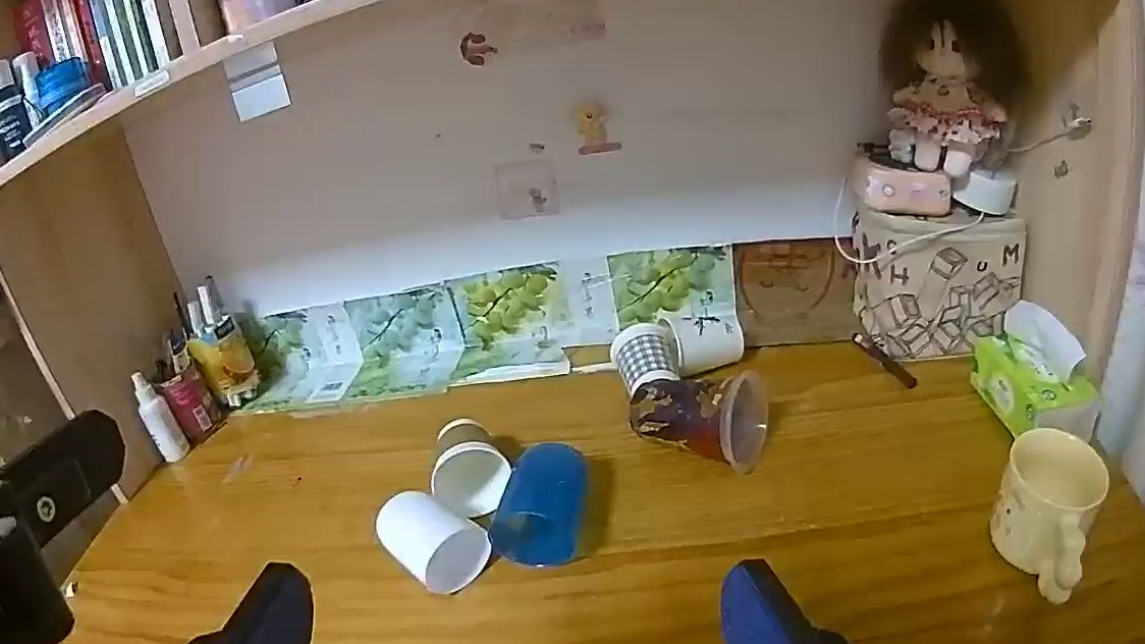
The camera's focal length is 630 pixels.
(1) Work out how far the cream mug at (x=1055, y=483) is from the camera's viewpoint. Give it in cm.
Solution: I'd say 34.6 centimetres.
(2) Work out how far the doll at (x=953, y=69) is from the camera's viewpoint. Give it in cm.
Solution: I'd say 45.0 centimetres.
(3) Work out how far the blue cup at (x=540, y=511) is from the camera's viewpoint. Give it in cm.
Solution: I'd say 46.4 centimetres.
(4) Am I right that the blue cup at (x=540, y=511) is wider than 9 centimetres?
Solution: No
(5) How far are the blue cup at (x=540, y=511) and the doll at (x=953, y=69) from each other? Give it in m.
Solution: Straight line: 0.584 metres.
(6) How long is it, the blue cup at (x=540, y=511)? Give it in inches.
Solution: close to 4.0 inches
